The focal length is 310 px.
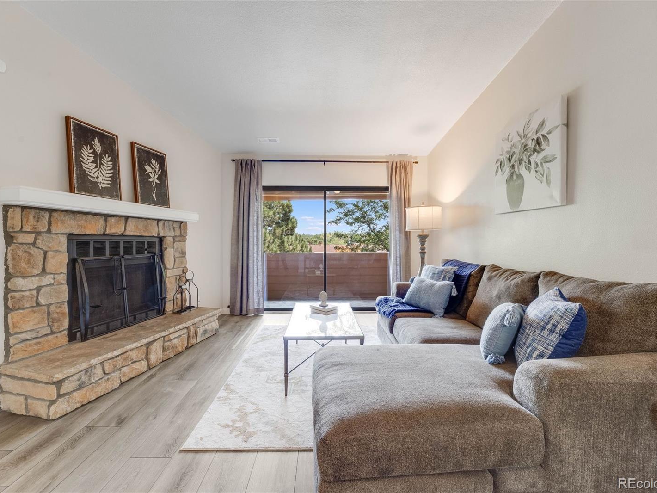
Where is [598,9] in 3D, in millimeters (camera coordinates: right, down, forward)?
(1503, -1321, 1730)

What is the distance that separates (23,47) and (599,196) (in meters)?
3.74

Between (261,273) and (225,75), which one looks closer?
(225,75)

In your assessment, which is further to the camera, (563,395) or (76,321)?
(76,321)

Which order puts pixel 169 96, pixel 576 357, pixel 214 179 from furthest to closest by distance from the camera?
pixel 214 179
pixel 169 96
pixel 576 357

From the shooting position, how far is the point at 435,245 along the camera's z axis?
4.71 m

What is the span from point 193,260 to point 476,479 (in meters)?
3.89

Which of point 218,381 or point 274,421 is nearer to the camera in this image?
point 274,421

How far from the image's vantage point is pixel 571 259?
1955 mm

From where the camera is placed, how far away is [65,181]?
2.32 metres

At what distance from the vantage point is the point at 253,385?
7.84 ft

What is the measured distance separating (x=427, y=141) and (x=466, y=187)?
4.00ft

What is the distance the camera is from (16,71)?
1989mm

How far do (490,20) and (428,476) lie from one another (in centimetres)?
266

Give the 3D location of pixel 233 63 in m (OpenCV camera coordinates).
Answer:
(-0.79, -1.52, 2.52)

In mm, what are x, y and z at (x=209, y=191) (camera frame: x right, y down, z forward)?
(-1789, -826, 4574)

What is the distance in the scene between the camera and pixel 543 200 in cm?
218

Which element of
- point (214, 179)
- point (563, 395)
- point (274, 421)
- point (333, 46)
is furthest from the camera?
point (214, 179)

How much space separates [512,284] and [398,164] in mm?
3264

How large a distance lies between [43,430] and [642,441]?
9.52 feet

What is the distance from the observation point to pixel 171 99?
3.18 m

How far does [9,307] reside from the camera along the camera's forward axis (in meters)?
1.94

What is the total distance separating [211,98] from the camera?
3133 mm
